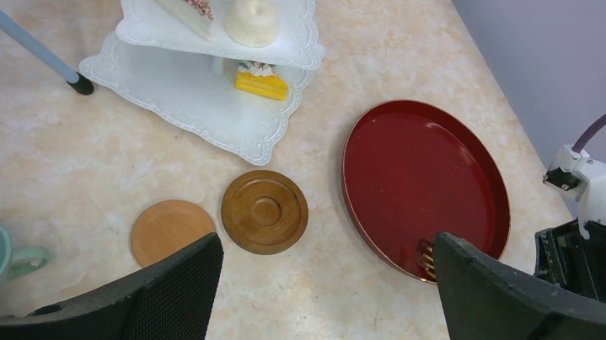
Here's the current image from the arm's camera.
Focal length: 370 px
If grasping right here misses the brown disc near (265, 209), was the gripper too far to the left or right in the camera view? right
Is it true that the part of the white tiered stand near (165, 68) is anywhere but the right half of the image? yes
